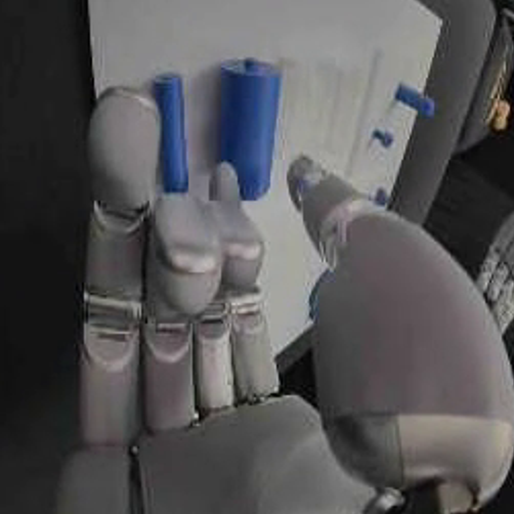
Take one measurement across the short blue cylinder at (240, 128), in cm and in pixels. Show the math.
Real size ~ 2.8 cm
Edges: (219, 127), (275, 130)
Size in the image = sqrt((275 - 219)**2 + (130 - 127)**2) = 56 px
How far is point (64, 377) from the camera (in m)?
0.156
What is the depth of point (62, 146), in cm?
10.3
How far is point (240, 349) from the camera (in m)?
0.115
